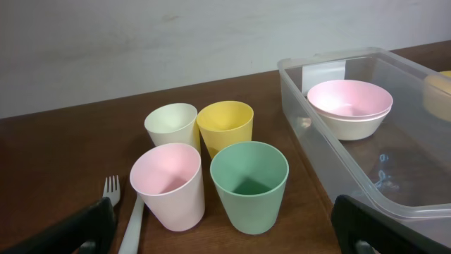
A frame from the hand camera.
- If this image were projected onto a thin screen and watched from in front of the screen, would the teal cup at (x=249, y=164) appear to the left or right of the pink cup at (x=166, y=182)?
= right
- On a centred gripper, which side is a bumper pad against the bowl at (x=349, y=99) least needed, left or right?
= left
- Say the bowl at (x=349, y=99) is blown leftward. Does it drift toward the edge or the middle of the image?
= the middle
